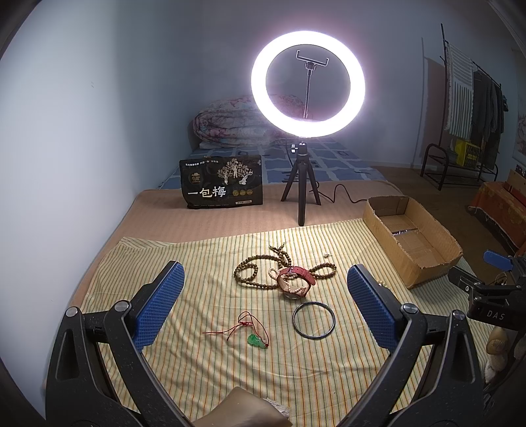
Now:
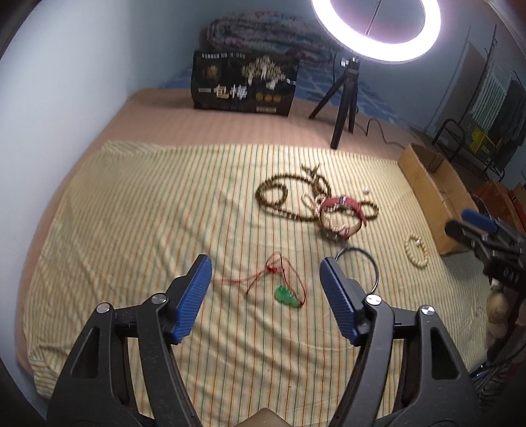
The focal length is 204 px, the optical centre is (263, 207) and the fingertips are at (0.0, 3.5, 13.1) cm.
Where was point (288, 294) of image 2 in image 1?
[257, 339]
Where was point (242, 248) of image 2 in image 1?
[224, 312]
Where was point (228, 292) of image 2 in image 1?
[215, 340]
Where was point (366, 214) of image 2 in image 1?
[324, 274]
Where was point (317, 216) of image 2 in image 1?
[280, 283]
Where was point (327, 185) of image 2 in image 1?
[288, 259]
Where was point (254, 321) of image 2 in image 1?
[233, 358]
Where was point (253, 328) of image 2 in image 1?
[232, 363]
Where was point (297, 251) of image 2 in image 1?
[263, 311]
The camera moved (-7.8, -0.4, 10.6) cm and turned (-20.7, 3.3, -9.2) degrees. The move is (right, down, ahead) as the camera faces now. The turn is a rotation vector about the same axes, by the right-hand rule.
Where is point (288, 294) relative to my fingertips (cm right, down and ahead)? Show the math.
In image 1: (257, 339)
Lens distortion: too large to triangulate
Depth ≈ 20.6 cm
Right of the camera ≈ 2.7 cm
Down from the camera ≈ 9.5 cm
From the fingertips = (right, down, depth) - fingertips = (2.7, 9.5, 20.6) - (0.0, 3.5, 13.1) = (2.7, 6.0, 7.5) cm
Is that point where the fingertips would close? no
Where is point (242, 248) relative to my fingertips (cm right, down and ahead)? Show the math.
In image 1: (224, 312)
Lens distortion: too large to triangulate
Depth ≈ 23.5 cm
Right of the camera ≈ -2.5 cm
Down from the camera ≈ 4.9 cm
From the fingertips = (right, down, depth) - fingertips = (-2.5, 4.9, 23.5) - (0.0, 3.5, 13.1) = (-2.5, 1.4, 10.4) cm
Is that point where the fingertips would close? no
